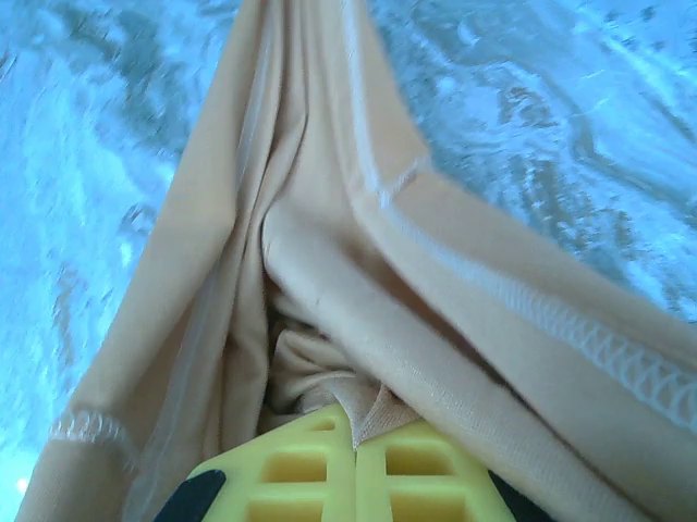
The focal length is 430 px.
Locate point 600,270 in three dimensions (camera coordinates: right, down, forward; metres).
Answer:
(0.176, 0.006, 0.296)

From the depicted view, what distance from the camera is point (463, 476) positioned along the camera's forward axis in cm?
6.1

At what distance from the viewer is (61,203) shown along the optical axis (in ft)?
0.976

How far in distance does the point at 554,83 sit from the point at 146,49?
35.5 cm

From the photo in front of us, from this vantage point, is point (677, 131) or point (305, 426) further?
point (677, 131)

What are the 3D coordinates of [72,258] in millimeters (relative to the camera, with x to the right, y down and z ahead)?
(-185, -2, 281)

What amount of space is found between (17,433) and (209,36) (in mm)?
331

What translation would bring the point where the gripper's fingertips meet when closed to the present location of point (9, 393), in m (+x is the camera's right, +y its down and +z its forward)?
(-0.199, 0.041, 0.151)

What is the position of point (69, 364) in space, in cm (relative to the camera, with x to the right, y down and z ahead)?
(-16.9, 6.2, 25.3)

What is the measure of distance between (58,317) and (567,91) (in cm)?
42.6

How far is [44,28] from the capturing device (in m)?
0.367

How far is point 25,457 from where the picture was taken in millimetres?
232

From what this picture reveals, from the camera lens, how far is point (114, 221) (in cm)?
29.4

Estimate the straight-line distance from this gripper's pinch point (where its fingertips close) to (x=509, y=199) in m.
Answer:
0.265

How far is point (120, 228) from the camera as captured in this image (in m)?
0.291

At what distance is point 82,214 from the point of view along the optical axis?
0.294 meters

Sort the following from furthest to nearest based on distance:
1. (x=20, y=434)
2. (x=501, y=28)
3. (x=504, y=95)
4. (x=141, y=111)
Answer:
(x=501, y=28)
(x=504, y=95)
(x=141, y=111)
(x=20, y=434)

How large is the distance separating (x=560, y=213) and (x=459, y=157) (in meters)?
0.086

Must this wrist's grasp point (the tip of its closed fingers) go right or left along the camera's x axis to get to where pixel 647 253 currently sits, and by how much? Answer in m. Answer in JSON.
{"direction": "right", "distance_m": 0.213}

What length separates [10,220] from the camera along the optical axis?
0.953 ft

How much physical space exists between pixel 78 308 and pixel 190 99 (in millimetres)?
182

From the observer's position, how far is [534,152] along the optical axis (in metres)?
0.335

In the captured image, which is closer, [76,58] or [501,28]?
[76,58]

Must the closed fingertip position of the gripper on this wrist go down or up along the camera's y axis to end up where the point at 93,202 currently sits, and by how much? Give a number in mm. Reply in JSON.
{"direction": "up", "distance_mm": 77}

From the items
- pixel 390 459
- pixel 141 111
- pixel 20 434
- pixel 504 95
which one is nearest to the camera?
pixel 390 459

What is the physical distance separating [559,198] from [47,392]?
364 mm

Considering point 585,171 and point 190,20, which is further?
point 190,20
